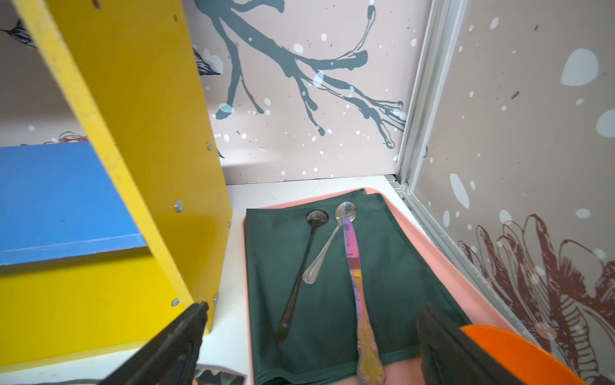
The depth of pixel x=359, y=371 is 20 centimeters.
Pixel x=76, y=368 sits deeper in the scene than pixel x=119, y=168, by 8 centimeters.
Between pixel x=504, y=348 and pixel x=516, y=284, the one closer to the camera is pixel x=504, y=348.
Relative to the camera, pixel x=483, y=259 sits at a depth of 34 centimeters.
The direct distance between pixel x=76, y=368 and pixel x=491, y=249 works out to 53 centimeters.
